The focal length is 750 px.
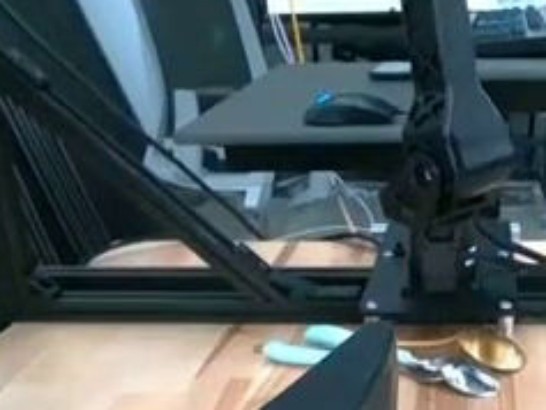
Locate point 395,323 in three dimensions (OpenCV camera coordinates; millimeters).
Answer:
(96, 94, 584)

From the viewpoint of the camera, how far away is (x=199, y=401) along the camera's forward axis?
53.8cm

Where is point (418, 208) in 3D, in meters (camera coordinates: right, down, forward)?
(0.112, 0.002, 0.570)

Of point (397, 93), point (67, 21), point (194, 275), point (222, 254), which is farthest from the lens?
point (67, 21)

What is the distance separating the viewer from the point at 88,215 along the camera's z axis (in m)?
2.846

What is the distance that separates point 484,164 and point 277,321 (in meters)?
0.219

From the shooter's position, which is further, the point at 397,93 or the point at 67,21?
the point at 67,21

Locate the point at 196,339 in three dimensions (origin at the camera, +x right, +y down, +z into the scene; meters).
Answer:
(-0.057, 0.108, 0.629)

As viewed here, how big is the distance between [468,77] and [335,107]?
52.6 centimetres

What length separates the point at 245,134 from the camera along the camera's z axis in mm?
1049

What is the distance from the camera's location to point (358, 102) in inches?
41.72

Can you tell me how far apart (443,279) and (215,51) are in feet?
5.782

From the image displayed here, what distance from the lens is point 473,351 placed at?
1.755ft

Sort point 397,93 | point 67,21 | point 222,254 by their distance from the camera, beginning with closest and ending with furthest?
point 222,254 → point 397,93 → point 67,21

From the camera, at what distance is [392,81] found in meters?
1.298

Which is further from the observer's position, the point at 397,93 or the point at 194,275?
the point at 397,93

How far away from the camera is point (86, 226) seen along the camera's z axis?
111.52 inches

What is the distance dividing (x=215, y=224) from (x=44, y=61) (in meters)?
0.188

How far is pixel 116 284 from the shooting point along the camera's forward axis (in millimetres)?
710

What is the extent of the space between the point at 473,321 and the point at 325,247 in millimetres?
230

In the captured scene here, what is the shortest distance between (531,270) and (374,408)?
58.1 cm

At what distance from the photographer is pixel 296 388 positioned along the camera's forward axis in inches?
3.24
